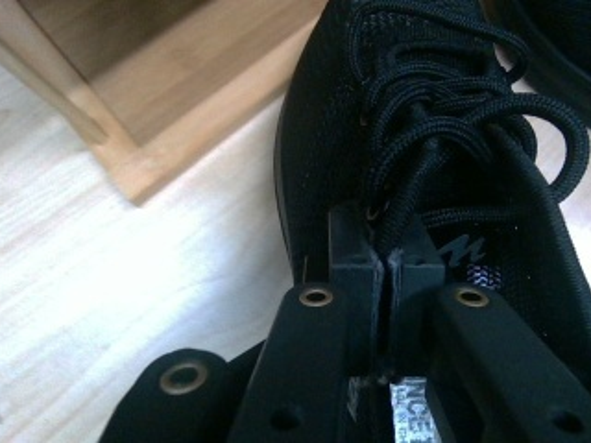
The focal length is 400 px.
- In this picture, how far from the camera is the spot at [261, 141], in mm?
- Approximately 217 mm
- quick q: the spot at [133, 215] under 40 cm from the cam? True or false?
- True
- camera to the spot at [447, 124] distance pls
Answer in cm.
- Approximately 9.9 cm
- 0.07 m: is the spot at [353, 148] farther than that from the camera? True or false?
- True
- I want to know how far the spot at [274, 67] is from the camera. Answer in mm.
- Approximately 218 mm
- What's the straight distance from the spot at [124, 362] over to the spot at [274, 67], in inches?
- Approximately 6.5 in
